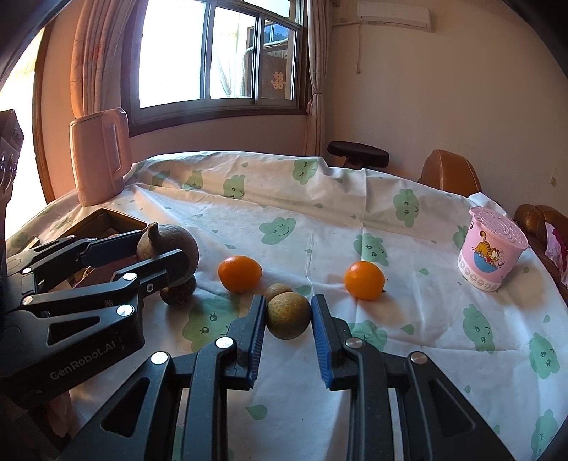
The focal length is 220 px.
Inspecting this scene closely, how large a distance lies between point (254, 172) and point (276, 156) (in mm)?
51

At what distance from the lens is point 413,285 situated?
0.207 m

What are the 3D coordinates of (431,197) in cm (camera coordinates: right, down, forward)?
(23.7, -7.6, 29.3)

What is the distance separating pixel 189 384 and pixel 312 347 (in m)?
0.110

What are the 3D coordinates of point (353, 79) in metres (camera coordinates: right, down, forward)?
(0.730, -1.798, 1.797)

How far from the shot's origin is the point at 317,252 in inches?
9.86

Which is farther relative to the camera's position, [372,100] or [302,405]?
[372,100]

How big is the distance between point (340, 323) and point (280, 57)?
2.383 m

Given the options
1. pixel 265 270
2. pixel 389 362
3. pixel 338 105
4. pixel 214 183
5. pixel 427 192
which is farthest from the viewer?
pixel 338 105

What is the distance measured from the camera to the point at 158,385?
4.9 cm

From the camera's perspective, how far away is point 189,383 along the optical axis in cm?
6.2

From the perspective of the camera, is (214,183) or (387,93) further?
(387,93)

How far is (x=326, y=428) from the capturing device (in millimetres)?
99

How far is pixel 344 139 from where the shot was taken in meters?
2.220

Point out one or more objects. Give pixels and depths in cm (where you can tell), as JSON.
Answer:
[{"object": "small brownish-yellow fruit", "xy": [288, 315], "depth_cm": 10.7}, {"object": "tablecloth", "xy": [355, 220], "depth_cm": 31.1}, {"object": "pink kettle", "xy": [99, 156]}, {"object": "pink cup", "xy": [492, 248]}]

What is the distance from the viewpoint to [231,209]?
1.072 feet

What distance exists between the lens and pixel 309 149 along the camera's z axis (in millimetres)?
2175

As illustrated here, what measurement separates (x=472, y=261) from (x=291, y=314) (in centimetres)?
25.7
